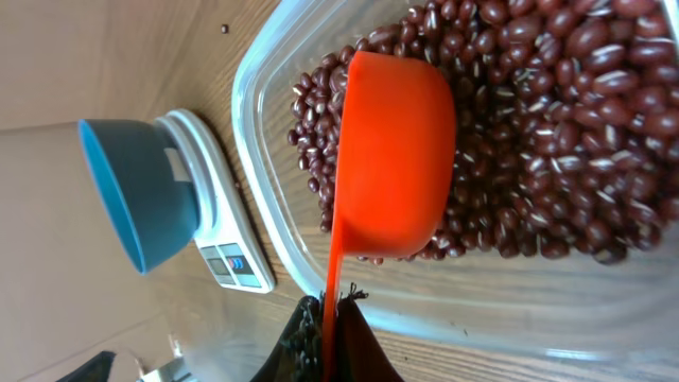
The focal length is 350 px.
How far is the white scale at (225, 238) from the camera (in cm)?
38.4
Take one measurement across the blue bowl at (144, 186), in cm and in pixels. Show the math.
True span ~ 14.0 cm
Edge pixels: (115, 120), (174, 254)
Span in the image = sqrt((174 - 115)**2 + (254 - 120)**2) = 146 px
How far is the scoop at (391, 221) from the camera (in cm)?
9.6
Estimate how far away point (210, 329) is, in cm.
65.7
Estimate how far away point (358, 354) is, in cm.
6.3
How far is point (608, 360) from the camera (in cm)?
14.0
